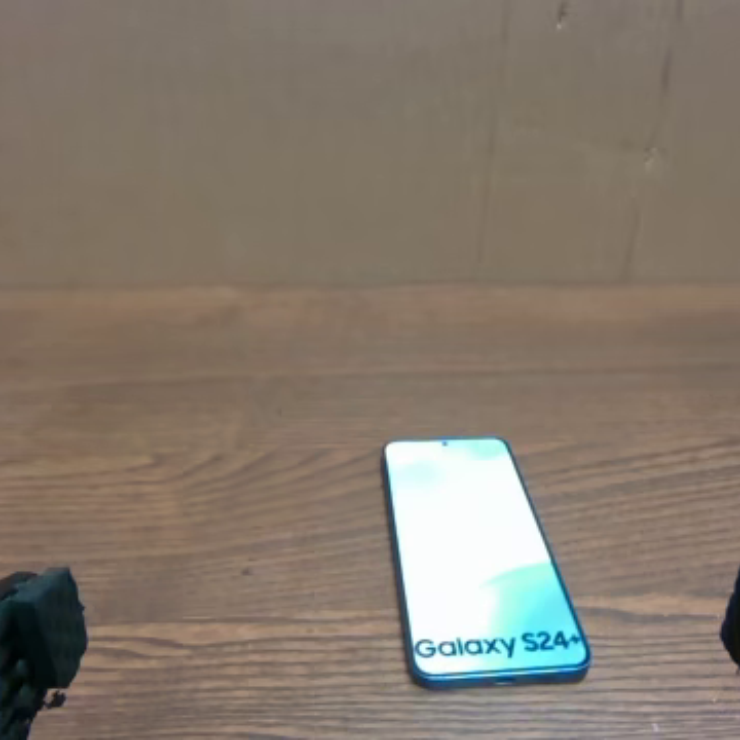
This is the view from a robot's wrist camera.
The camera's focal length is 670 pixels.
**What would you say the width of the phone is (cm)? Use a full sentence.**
The phone is roughly 7.6 cm across.

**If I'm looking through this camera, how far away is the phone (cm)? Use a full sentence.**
Relative to the camera, the phone sits at a depth of 28.8 cm.

